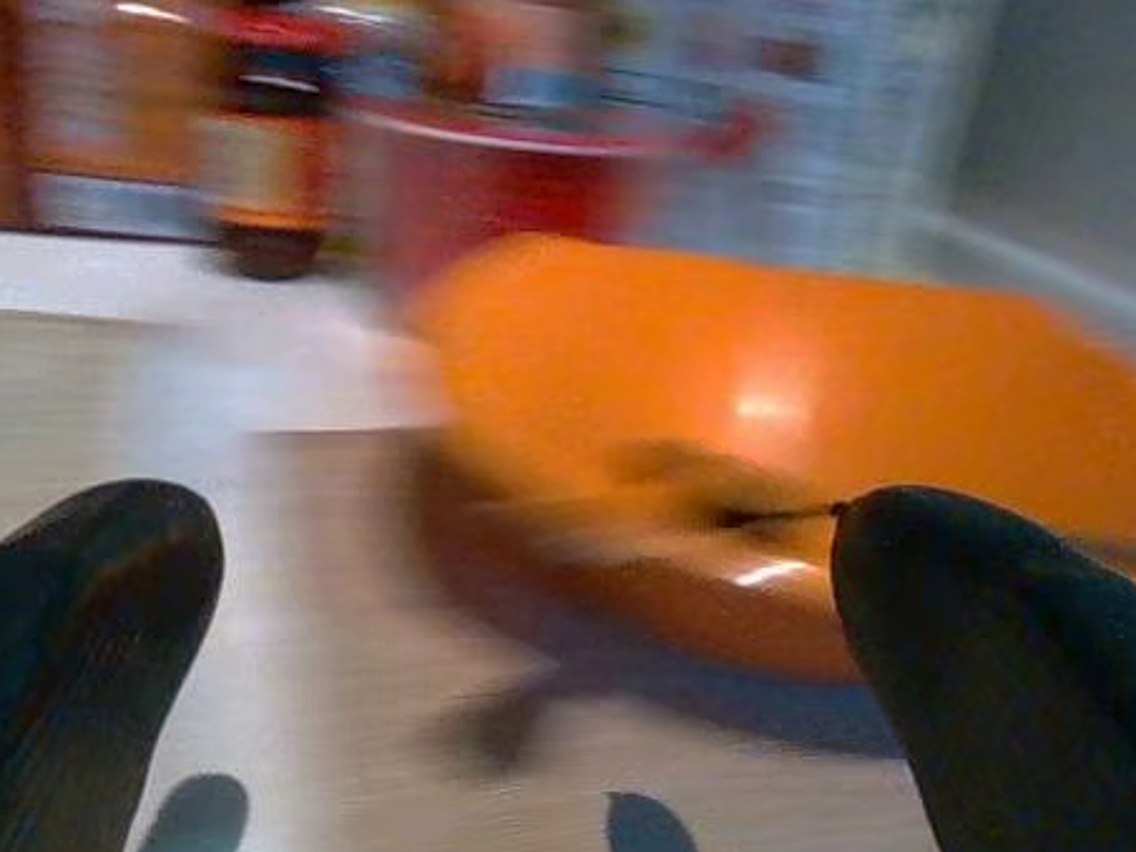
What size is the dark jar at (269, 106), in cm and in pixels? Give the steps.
True size ≈ 11.5 cm
Edges: (258, 277), (276, 14)
Size in pixels = √((276 − 258)² + (277 − 14)²) = 264 px
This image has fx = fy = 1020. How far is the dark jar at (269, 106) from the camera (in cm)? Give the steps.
Distance = focal length × true size ÷ size in pixels = 1020 × 11.5 ÷ 264 = 44.4 cm
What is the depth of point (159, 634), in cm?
8.8
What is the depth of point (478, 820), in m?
0.177
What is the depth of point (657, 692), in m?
0.213
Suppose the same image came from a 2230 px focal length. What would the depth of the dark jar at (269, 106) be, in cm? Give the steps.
Distance = focal length × true size ÷ size in pixels = 2230 × 11.5 ÷ 264 = 97.1 cm
